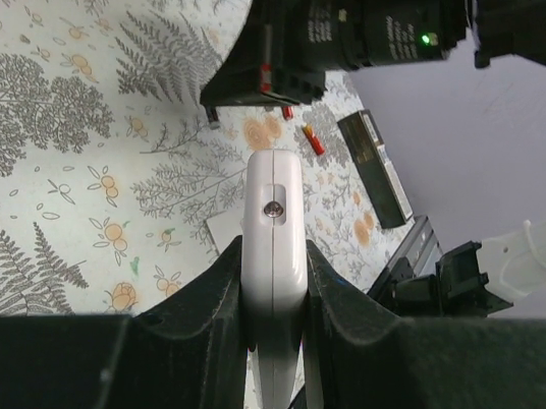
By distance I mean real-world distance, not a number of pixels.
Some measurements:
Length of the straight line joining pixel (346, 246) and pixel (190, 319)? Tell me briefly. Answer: They're about 0.455 m apart.
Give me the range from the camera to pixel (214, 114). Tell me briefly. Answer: Estimated at 0.387 m.
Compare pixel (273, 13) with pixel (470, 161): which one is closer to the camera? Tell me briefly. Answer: It looks like pixel (273, 13) is nearer.
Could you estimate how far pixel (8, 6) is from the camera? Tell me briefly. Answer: It's 0.265 m away.
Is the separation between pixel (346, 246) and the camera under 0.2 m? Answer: no
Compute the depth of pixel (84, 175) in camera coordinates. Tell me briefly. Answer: Somewhere near 0.269 m.
